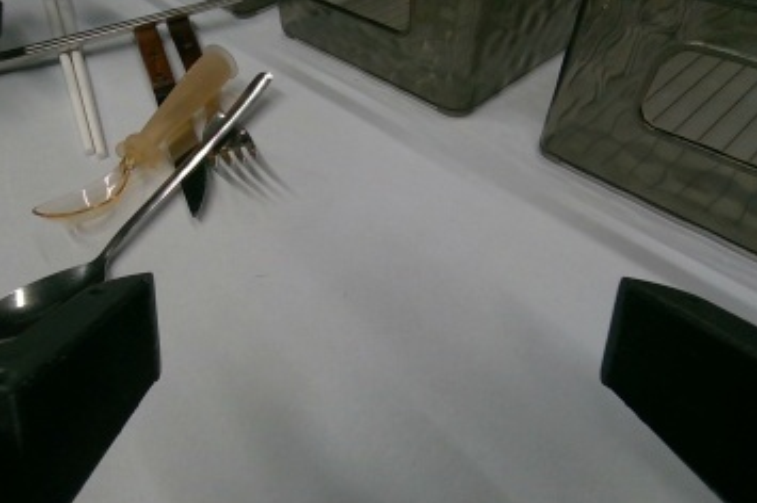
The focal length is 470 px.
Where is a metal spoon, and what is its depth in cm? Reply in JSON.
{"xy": [13, 312], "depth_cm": 16.2}
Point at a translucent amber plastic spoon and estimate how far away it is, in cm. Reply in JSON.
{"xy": [165, 139], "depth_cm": 22.1}
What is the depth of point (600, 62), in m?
0.171
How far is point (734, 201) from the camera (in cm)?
16.2
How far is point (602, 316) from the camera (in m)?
0.154
